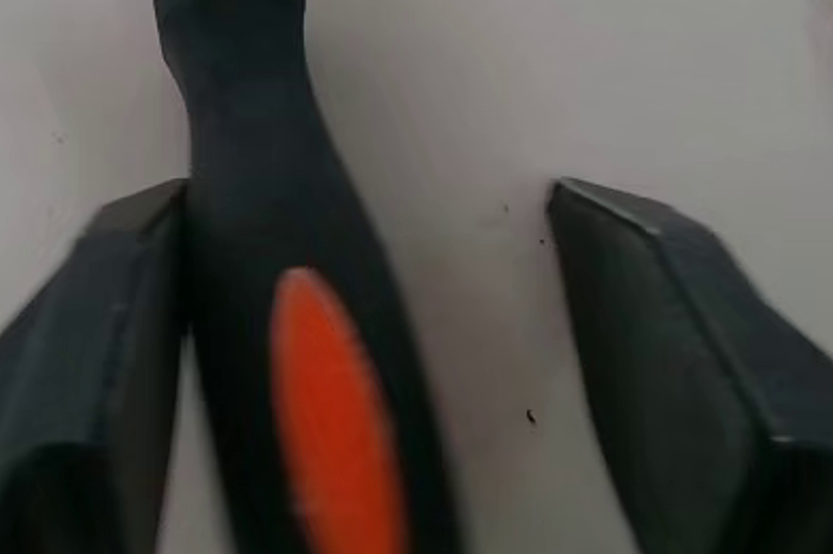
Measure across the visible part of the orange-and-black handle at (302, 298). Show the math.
Physical size: about 2.1 cm
Edges: (191, 322), (393, 280)
Size in pixels = sqrt((393 - 191)^2 + (322 - 280)^2) = 206 px
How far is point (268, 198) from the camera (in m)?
0.087
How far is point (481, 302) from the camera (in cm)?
9.6
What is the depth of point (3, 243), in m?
0.101
